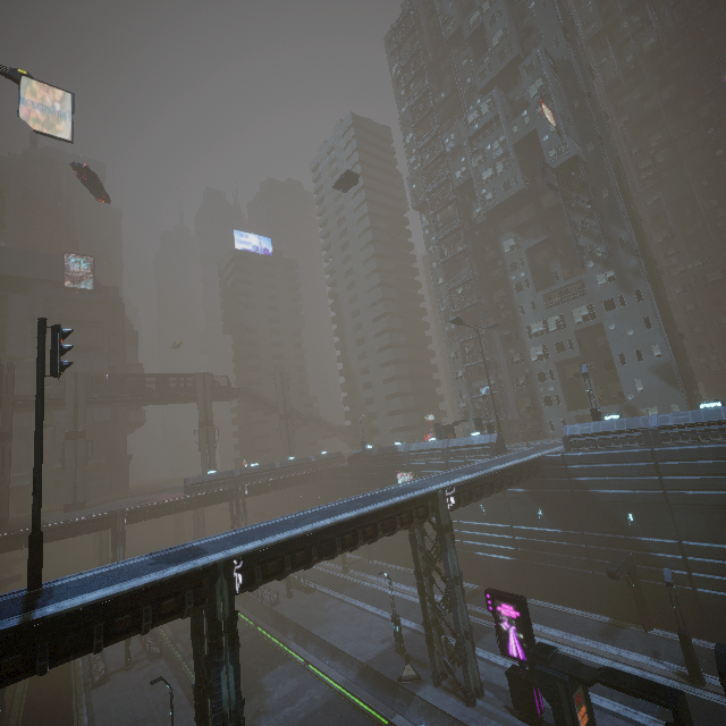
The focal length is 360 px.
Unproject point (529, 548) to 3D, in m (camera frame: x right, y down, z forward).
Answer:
(14.49, 16.17, 31.64)

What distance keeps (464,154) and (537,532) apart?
47683 mm

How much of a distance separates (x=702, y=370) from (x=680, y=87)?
4222 centimetres

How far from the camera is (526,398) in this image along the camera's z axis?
46500mm

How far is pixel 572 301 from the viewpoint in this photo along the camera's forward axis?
4238cm

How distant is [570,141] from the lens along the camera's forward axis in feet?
131

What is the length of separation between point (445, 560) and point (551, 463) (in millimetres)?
13947

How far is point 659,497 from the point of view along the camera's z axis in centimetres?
2472

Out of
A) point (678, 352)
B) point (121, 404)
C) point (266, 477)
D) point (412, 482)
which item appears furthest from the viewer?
point (121, 404)

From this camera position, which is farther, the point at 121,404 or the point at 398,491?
the point at 121,404

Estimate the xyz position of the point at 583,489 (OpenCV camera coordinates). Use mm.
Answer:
(17332, 9936, 28516)

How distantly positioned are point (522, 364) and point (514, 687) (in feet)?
114

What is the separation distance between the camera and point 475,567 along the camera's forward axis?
3588cm

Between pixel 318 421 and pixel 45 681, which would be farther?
pixel 318 421

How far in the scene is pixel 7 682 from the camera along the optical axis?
10344 mm

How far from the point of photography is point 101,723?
23984mm

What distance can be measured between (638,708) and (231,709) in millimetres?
20398

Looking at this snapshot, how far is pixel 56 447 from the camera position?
187ft

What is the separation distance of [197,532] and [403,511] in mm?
55402

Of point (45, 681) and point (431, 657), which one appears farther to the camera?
point (45, 681)

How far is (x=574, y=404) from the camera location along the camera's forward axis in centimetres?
4344

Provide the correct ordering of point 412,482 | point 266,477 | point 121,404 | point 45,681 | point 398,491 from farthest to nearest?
point 121,404, point 266,477, point 45,681, point 412,482, point 398,491

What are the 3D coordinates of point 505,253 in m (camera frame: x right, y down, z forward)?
(19.22, -14.78, 49.00)
